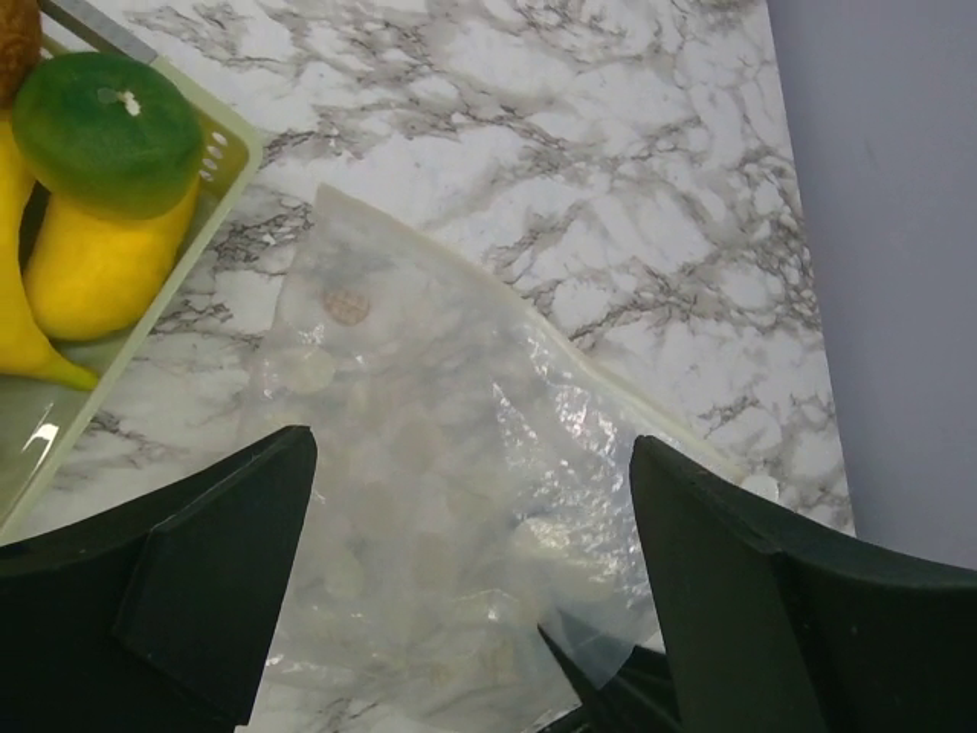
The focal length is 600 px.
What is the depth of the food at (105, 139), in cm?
27.1
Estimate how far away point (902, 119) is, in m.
0.66
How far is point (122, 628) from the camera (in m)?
0.07
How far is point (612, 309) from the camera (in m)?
0.55
